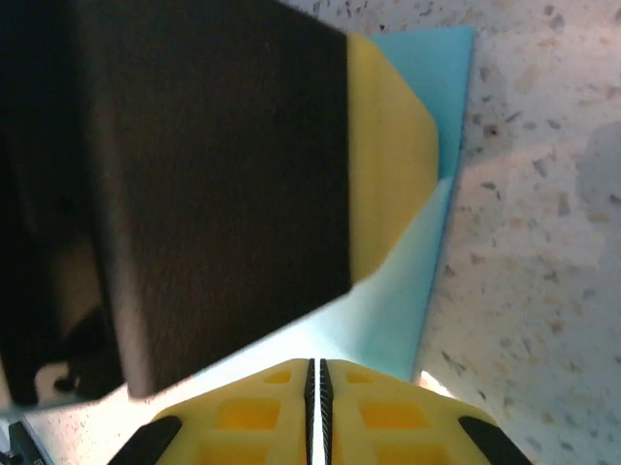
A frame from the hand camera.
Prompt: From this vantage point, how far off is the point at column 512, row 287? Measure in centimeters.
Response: 8.2 cm

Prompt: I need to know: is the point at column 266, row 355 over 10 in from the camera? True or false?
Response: False

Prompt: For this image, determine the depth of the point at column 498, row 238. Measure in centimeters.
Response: 8.2 cm

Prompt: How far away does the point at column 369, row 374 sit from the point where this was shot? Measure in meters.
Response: 0.079 m

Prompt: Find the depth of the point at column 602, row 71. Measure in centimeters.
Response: 6.8 cm

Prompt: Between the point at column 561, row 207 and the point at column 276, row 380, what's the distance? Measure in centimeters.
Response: 6.7 cm

